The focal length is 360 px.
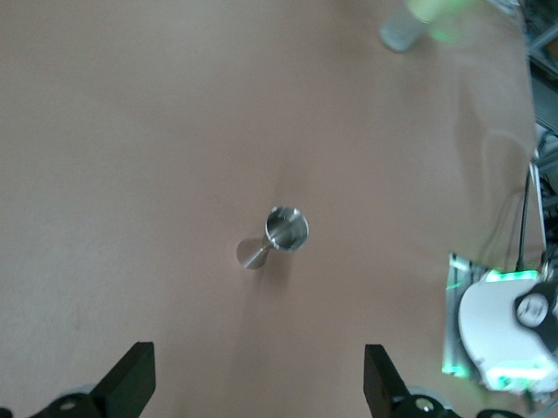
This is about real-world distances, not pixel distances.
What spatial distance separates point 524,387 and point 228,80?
0.650m

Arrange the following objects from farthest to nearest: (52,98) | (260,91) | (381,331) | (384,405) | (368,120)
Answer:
(368,120) > (260,91) > (381,331) > (52,98) > (384,405)

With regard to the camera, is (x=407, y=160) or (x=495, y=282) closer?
(x=495, y=282)

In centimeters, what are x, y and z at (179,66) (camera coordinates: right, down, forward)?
(-14.3, -20.6, 51.7)

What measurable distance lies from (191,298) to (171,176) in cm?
15.5

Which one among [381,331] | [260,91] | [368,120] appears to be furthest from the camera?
[368,120]

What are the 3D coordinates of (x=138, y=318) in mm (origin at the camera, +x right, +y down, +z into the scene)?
(-154, 120, 389)

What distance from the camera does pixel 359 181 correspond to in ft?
1.909

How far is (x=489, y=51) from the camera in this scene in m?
0.905

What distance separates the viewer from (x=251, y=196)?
1.619 feet

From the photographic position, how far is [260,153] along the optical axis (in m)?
0.522

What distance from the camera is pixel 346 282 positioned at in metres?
0.507

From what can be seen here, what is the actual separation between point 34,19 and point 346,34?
51.3 centimetres

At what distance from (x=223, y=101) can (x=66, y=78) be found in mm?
201

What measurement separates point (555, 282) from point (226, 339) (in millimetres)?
441

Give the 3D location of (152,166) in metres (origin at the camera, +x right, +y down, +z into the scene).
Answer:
(-0.160, -0.053, 0.452)

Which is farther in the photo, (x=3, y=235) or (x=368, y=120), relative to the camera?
(x=368, y=120)

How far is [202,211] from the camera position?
458 mm

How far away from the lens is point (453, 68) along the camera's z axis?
0.811m

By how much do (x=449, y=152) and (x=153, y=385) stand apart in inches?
27.73

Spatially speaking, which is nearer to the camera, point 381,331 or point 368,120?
point 381,331

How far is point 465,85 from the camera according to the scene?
2.645ft

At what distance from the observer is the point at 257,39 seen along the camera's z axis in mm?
596
